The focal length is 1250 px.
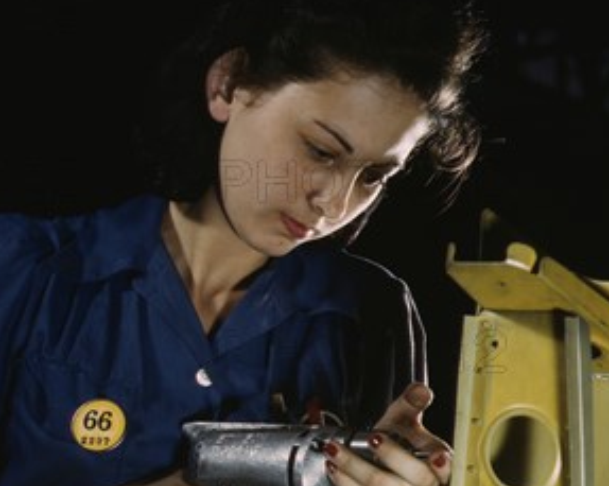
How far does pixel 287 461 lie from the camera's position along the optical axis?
1345 millimetres

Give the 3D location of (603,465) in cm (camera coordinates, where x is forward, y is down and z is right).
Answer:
(199, 36, 49)

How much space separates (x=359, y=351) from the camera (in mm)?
1700

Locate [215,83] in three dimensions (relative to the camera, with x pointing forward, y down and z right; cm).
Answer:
(165, -20, -11)

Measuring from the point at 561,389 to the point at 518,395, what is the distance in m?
0.07

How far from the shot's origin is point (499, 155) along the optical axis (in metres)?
5.04

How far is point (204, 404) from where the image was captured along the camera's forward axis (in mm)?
1547

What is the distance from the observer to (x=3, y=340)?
57.3 inches

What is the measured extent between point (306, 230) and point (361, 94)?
0.18m

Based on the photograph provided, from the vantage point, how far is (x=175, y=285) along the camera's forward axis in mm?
1570

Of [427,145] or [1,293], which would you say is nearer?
[1,293]

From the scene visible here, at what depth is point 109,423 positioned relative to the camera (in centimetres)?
149

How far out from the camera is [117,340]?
1.54m

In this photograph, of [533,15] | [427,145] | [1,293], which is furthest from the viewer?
[533,15]

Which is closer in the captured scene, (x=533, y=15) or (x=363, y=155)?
(x=363, y=155)

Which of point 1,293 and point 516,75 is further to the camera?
point 516,75

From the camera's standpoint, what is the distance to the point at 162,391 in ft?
5.05

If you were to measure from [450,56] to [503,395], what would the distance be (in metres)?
0.54

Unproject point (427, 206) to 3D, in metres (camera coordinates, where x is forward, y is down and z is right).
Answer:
(3.82, -0.11, 0.38)

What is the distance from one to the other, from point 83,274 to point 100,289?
0.03 metres

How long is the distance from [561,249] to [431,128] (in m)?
3.47

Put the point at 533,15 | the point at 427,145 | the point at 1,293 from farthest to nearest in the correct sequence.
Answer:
the point at 533,15 > the point at 427,145 > the point at 1,293

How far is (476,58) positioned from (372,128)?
284 millimetres
